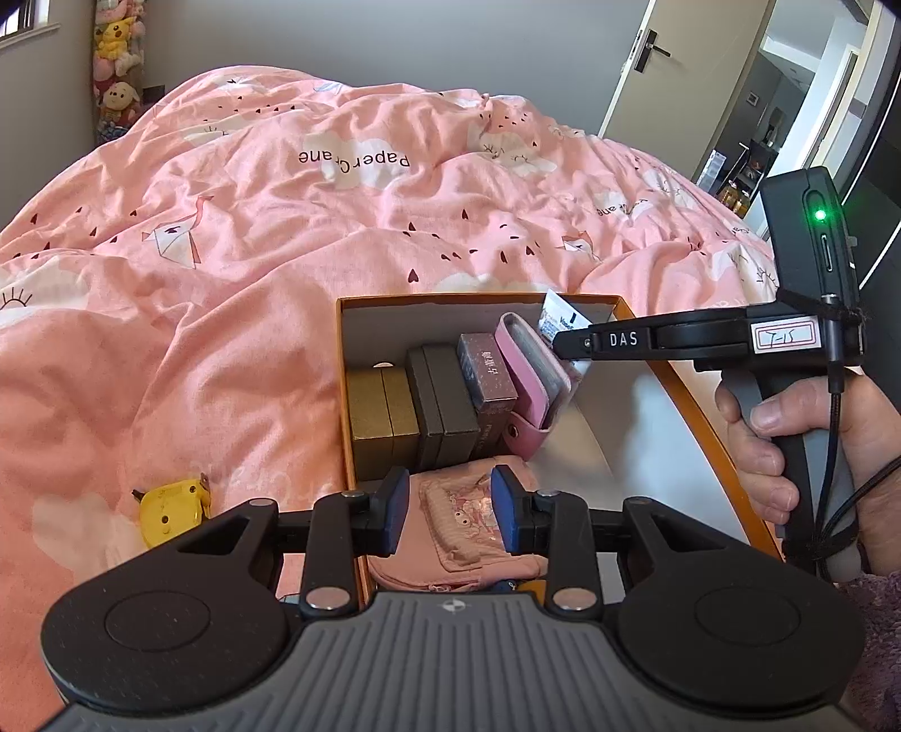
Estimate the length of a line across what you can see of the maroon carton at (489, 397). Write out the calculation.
Real size ≈ 7.5 cm
Edges: (481, 332), (496, 442)
Size in pixels = √((496 - 481)² + (442 - 332)²) = 111 px
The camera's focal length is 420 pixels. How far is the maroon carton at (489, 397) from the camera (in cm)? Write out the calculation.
Depth = focal length × real size / size in pixels = 420 × 7.5 / 111 = 28.4 cm
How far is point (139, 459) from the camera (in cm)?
23.3
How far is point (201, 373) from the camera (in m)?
0.266
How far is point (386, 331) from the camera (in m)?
0.270
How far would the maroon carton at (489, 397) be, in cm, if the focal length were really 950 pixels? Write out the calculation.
Depth = focal length × real size / size in pixels = 950 × 7.5 / 111 = 64.2 cm
